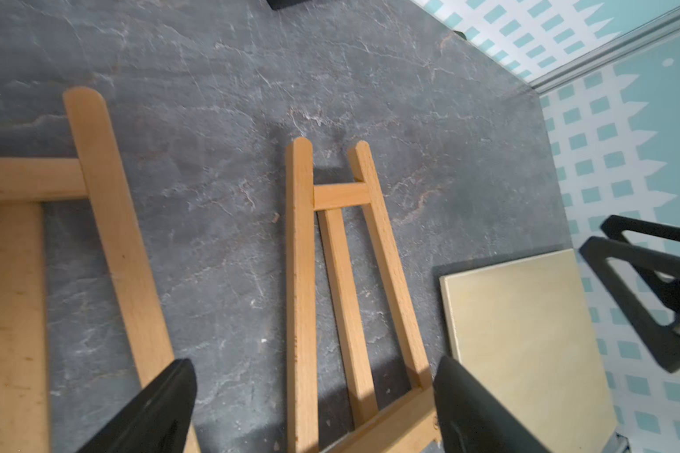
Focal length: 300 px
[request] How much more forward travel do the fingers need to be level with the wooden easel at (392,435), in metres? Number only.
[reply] 0.066
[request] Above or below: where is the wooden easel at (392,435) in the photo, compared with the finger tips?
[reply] below
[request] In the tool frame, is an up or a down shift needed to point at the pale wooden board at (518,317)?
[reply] down
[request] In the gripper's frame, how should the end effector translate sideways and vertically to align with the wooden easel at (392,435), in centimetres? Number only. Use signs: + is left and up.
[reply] (-6.1, -15.8)
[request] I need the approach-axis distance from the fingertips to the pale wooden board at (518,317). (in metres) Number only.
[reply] 0.248
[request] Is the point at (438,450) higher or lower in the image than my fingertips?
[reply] lower
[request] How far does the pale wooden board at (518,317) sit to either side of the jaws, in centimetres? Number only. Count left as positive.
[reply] -29.3
